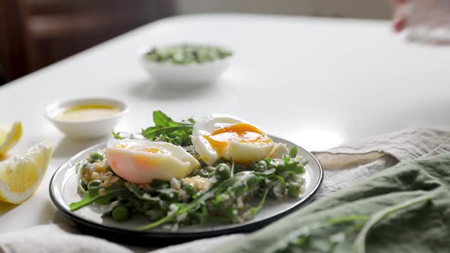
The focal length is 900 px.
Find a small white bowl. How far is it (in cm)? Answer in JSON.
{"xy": [184, 71], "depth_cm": 101.9}
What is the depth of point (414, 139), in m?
0.751
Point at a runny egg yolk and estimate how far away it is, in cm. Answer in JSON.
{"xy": [236, 136], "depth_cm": 67.4}
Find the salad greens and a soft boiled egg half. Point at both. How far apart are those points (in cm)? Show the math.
Salad greens: pixel (191, 190), depth ≈ 60.6 cm
Soft boiled egg half: pixel (149, 160), depth ≈ 62.1 cm
Difference in the image plane ≈ 3.6 cm
Depth difference = 62.1 − 60.6 = 1.5 cm
Distance = √(difference in the image plane² + depth difference²) = √(3.6² + 1.5²) = 3.9 cm
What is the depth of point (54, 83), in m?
1.076
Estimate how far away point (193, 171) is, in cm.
64.7
